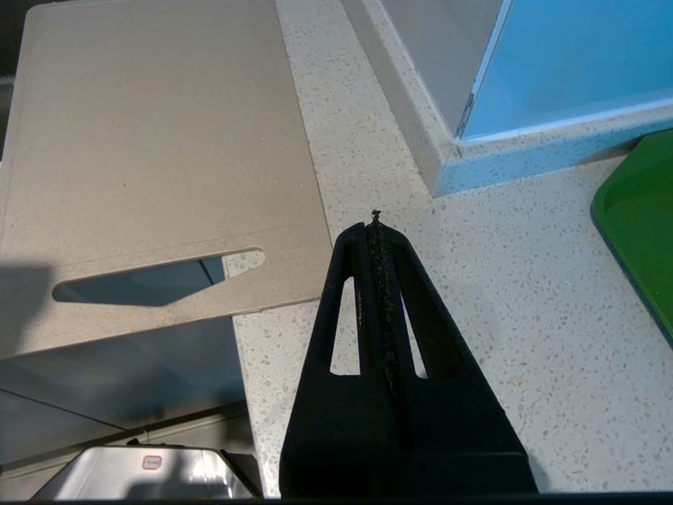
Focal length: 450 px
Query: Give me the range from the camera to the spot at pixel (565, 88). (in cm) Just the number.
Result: 31.0
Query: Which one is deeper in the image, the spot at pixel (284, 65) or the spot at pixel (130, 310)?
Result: spot at pixel (284, 65)
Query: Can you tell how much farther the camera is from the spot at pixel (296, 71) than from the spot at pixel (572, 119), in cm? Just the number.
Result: 8.4
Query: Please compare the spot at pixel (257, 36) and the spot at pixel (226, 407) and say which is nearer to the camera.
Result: spot at pixel (257, 36)
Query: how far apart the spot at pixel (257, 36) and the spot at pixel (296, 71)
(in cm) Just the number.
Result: 6.2
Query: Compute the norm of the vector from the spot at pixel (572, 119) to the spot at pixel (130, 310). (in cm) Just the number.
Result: 35.3
